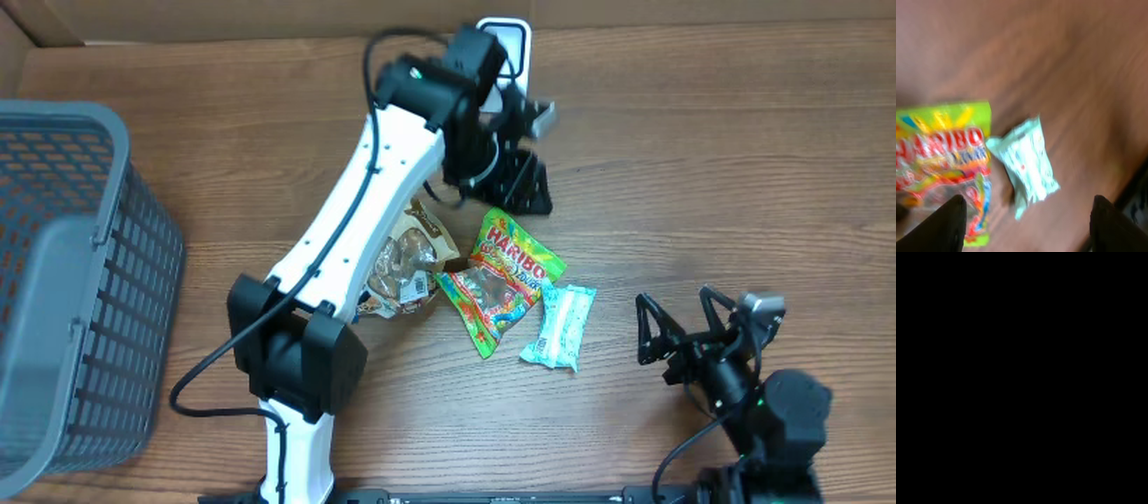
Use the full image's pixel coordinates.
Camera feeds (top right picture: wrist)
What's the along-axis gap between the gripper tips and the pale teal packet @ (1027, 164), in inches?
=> ~6.2 inches
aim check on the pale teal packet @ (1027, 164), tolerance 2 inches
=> no
